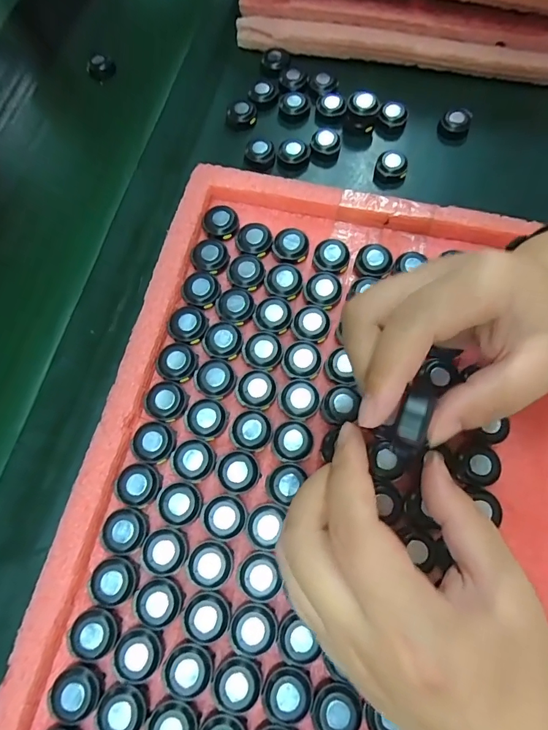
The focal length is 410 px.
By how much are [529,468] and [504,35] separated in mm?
403

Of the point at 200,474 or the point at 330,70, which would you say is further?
the point at 330,70

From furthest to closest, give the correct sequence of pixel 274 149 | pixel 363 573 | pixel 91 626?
pixel 274 149
pixel 91 626
pixel 363 573

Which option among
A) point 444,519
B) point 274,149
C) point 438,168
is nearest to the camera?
point 444,519

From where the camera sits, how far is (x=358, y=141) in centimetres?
41.7

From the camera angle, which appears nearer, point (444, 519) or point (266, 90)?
point (444, 519)

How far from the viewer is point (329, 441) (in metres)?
0.303

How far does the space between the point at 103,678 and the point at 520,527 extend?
0.289 meters

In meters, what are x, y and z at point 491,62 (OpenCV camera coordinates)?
(0.217, -0.302, 0.410)

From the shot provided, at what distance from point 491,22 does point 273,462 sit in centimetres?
45.5

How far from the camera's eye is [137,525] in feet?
0.909

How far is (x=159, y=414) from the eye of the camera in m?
0.299

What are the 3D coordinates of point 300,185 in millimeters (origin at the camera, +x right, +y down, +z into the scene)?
(22, -152, 348)

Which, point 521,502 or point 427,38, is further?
point 427,38

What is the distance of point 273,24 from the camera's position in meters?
0.425

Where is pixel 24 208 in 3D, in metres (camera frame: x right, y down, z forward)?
(-0.606, -0.381, 1.001)

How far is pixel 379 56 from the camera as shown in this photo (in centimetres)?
42.5

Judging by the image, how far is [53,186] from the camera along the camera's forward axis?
0.974 m

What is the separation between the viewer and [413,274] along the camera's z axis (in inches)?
6.97

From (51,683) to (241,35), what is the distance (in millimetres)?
589

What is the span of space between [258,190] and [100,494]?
0.268m

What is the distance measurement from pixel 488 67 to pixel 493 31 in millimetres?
28

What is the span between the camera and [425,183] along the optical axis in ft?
1.633
